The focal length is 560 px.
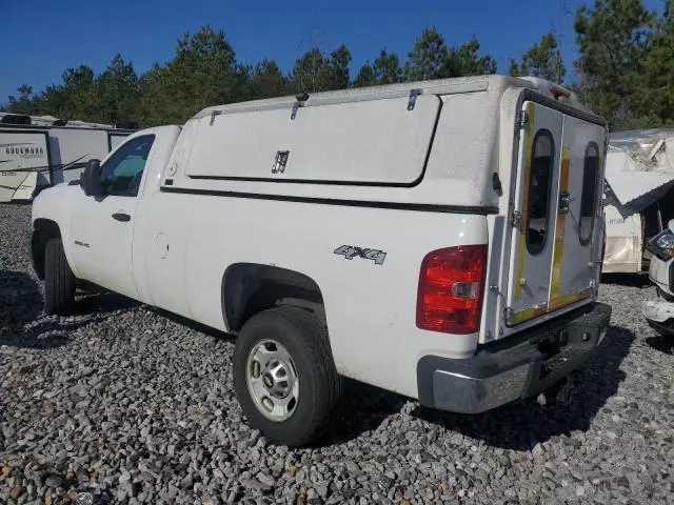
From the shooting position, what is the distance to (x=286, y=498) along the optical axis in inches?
119

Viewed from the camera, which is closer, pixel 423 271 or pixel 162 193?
pixel 423 271

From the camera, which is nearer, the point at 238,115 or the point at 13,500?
the point at 13,500

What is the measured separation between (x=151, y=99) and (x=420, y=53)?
43.4 feet

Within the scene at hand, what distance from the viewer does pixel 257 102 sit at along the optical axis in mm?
4098

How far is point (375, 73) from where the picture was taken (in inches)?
1266

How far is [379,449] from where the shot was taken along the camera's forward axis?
3.52m

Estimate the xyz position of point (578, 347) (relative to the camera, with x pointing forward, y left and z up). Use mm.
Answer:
(3678, -1587, -626)

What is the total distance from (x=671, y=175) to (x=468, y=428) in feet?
21.5

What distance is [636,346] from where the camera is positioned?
571 centimetres

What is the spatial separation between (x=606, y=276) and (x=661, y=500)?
6774mm

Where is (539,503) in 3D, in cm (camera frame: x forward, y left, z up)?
(309, -112, -138)

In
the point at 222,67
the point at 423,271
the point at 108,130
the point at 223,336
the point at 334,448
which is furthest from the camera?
the point at 222,67

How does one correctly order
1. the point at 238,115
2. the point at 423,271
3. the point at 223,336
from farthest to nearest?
the point at 223,336 → the point at 238,115 → the point at 423,271

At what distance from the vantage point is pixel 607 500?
314cm

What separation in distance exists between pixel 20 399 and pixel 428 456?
2.90m

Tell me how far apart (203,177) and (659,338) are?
16.5 ft

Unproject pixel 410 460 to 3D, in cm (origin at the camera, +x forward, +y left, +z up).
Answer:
(343, -45, -127)

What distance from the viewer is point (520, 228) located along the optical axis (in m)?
2.96

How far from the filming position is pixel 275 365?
348cm

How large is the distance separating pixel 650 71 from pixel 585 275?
15138 millimetres

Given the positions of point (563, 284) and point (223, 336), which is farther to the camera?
point (223, 336)

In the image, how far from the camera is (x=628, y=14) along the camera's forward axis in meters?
17.8
